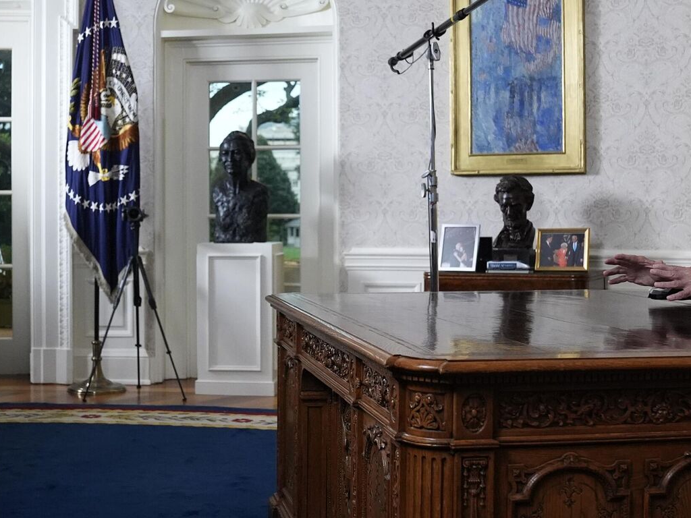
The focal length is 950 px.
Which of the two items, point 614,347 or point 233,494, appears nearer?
point 614,347

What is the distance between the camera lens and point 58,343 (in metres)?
5.52

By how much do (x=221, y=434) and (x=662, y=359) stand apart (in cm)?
304

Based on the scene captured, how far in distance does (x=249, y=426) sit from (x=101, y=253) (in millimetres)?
1468

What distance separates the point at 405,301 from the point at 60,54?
12.3ft

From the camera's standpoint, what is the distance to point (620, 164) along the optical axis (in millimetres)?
5082

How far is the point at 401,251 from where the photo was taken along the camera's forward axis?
17.3ft

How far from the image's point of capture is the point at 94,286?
17.7ft

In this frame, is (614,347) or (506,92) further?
(506,92)

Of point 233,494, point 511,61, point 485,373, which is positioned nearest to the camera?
point 485,373

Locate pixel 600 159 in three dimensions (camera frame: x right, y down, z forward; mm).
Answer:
(1375, -537, 5098)

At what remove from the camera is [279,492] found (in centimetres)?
279

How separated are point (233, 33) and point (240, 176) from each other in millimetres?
948

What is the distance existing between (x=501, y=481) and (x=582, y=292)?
1.44 m

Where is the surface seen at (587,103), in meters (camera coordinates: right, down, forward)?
(1.31, -0.84, 5.10)

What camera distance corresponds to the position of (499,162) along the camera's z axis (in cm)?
516

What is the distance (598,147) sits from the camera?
510 cm

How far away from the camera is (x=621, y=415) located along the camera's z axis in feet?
4.36

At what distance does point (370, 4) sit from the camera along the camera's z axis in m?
5.29

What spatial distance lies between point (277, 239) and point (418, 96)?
1221mm

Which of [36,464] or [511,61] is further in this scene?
[511,61]

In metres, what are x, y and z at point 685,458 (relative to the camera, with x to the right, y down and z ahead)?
(0.49, 0.29, 1.35)

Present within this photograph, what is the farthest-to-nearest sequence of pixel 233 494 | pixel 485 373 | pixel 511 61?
1. pixel 511 61
2. pixel 233 494
3. pixel 485 373
